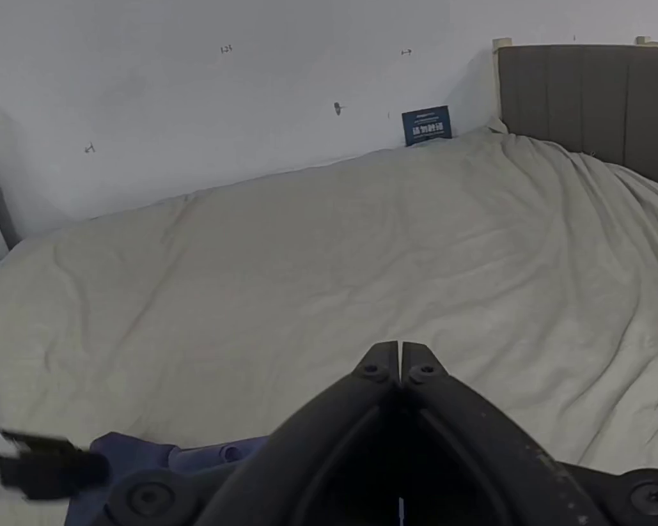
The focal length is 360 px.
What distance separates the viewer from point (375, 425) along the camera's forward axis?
0.082 metres

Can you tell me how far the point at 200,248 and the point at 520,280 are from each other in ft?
2.155

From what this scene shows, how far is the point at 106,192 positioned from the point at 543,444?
1.541m

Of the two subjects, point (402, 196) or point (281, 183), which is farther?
point (281, 183)

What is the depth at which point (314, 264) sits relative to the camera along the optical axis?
648 millimetres

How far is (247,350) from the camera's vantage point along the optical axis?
0.501m

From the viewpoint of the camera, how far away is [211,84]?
1.113 meters

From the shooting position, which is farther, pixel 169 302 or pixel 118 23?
pixel 118 23

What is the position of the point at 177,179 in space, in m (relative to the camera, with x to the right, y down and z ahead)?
(-0.574, -0.284, 1.274)

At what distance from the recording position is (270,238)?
779 millimetres

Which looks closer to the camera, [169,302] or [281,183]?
[169,302]

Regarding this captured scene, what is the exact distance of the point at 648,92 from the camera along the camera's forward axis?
16.73 inches

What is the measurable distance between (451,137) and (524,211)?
743 millimetres

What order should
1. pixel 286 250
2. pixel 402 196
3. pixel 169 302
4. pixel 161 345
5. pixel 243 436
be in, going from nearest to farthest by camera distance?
pixel 243 436 < pixel 161 345 < pixel 169 302 < pixel 286 250 < pixel 402 196

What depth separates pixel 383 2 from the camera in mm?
987

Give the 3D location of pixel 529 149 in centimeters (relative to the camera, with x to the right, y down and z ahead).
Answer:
(53.0, -29.2, 82.4)

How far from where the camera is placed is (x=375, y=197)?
0.840 metres

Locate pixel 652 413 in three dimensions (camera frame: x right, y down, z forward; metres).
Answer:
(0.297, 0.171, 0.242)

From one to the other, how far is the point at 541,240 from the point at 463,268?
0.462 feet

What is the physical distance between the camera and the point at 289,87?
1.129m

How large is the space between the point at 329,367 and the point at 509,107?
1.033 metres

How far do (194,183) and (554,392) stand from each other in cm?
128.5

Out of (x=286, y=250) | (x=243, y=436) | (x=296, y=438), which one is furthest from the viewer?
(x=286, y=250)
